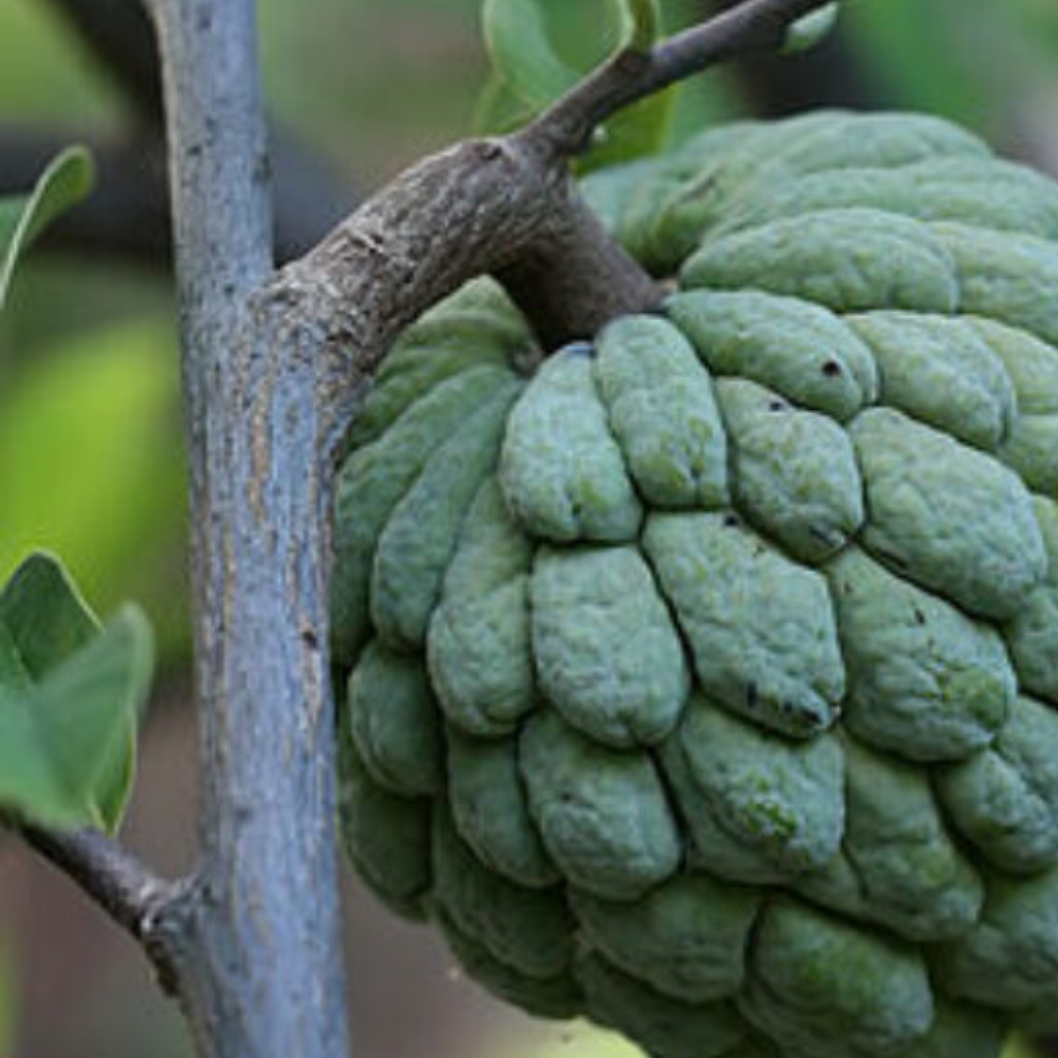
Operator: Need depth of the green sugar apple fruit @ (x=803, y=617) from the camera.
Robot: 34.6 cm
